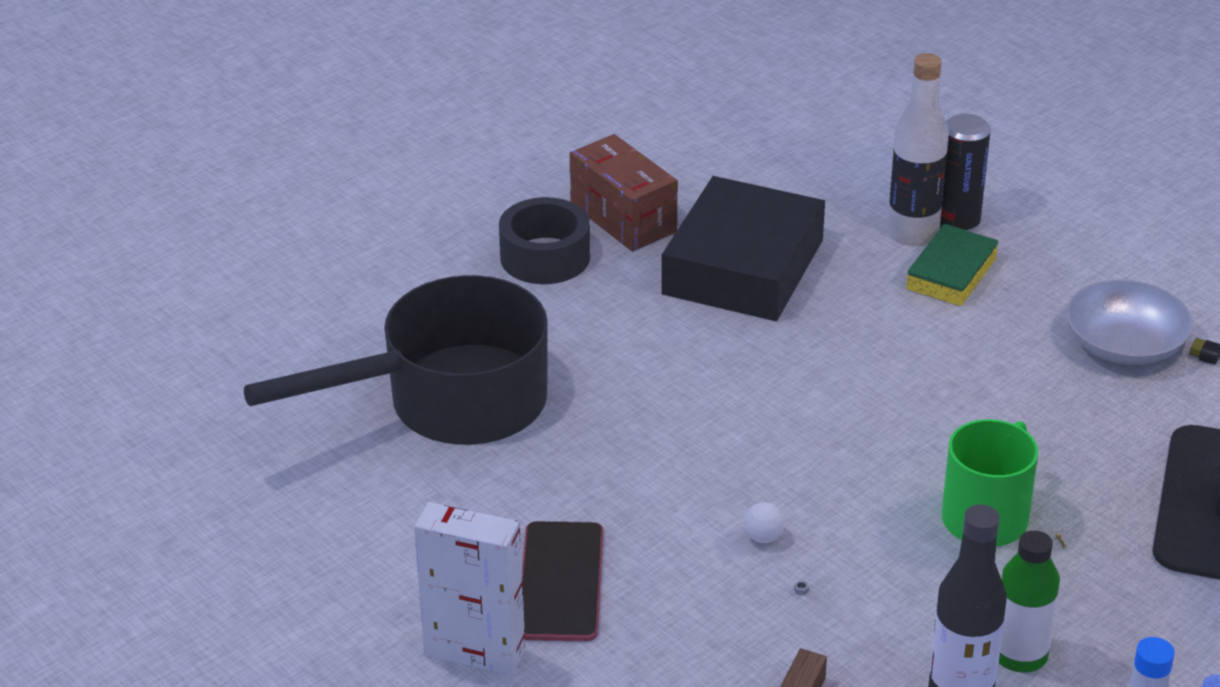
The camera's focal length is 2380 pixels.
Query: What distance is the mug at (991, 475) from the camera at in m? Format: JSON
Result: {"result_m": 2.29}
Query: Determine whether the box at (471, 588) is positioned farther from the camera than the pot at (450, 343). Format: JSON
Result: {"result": false}
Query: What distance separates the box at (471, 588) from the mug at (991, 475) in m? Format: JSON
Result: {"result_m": 0.52}
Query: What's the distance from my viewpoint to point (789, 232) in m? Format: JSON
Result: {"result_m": 2.67}
